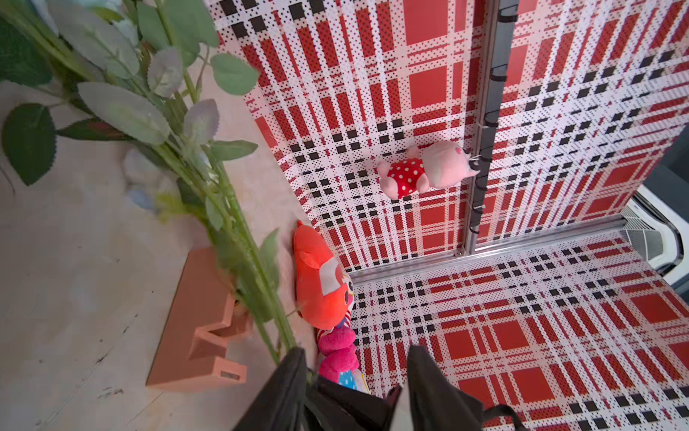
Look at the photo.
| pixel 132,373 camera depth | 19.2 cm. |
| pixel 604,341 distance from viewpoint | 65.4 cm. |
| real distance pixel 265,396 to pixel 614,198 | 106.4 cm. |
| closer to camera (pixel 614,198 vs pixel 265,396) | Pixel 265,396. |
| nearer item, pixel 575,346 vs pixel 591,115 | Pixel 591,115. |
